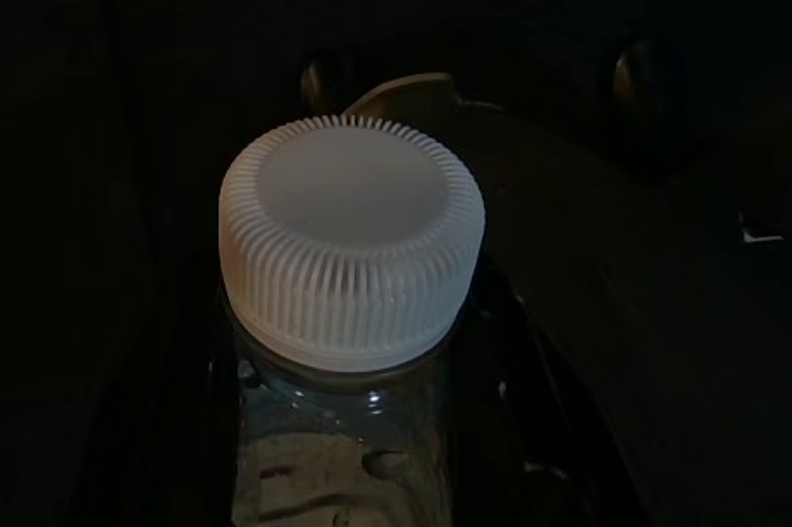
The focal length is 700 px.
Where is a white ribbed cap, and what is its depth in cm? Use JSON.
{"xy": [352, 217], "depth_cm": 7.6}
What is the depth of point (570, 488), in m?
0.07
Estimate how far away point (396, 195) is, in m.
0.08
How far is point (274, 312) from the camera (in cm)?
7.4
